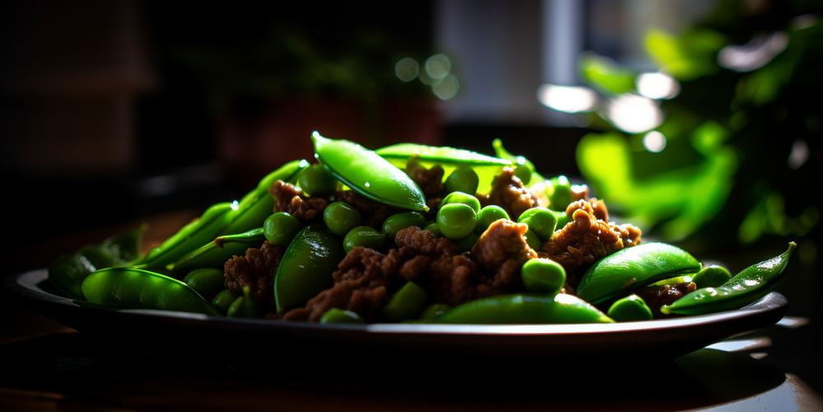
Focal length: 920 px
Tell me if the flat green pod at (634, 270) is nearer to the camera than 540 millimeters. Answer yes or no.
yes

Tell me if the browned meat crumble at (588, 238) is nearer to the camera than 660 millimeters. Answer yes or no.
yes

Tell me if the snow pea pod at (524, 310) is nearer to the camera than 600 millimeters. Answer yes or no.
yes

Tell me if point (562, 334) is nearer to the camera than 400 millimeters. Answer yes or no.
yes

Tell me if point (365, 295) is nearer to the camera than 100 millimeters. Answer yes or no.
no

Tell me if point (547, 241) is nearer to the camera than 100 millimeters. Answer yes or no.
no

